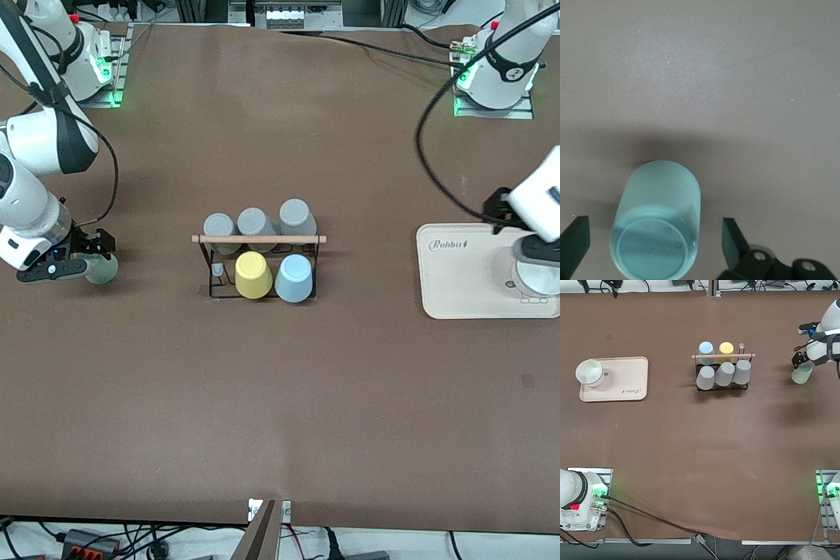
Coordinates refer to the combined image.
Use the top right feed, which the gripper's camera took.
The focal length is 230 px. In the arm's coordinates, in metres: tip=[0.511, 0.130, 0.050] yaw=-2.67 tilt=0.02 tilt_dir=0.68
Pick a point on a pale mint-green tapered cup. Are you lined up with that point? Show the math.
Pale mint-green tapered cup: at (655, 224)
Spot straight below the gripper: (658, 223)
Error right in the picture ≈ 0.001 m
Error up in the picture ≈ 0.013 m
Picture right, in the arm's axes = (cos(yaw), sin(yaw)) = (cos(-2.67), sin(-2.67)) = (-0.891, -0.454)
Picture up, in the arm's axes = (-sin(yaw), cos(yaw)) = (0.454, -0.891)
Move = error right × picture right + error up × picture up = 0.001 × (-0.891, -0.454) + 0.013 × (0.454, -0.891) = (0.005, -0.012) m
Goal = tip + move = (0.511, 0.130) + (0.005, -0.012) = (0.516, 0.118) m
Length of the move = √(0.005² + (-0.012)²) = 0.013 m
Lined up (within 0.02 m)? 0.013 < 0.02, so yes
